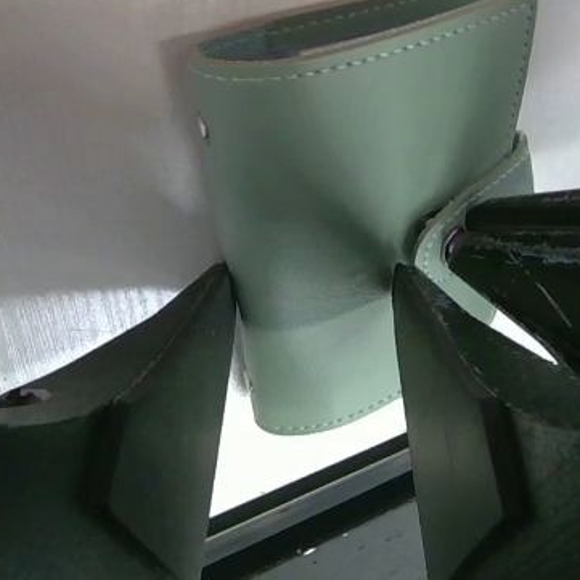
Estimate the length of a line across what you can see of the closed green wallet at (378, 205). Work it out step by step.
True span ~ 7.8 cm
Edge pixels: (218, 238), (530, 174)
Span in the image = sqrt((530 - 218)**2 + (238 - 174)**2) = 318 px
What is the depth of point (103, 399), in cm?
7.2
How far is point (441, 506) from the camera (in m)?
0.093
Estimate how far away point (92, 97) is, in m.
0.117
